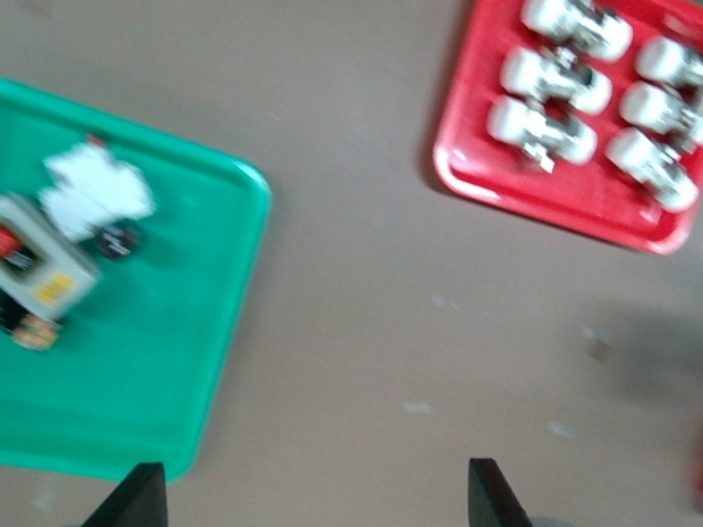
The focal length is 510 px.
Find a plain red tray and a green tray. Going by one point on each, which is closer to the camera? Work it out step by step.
Plain red tray: pixel (591, 200), depth ~ 59.1 cm
Green tray: pixel (119, 395), depth ~ 50.3 cm
Compare the depths: 50.3 < 59.1
Closer to the camera: green tray
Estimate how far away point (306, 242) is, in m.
0.521
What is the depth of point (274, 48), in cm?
47.4
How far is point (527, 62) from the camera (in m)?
0.500
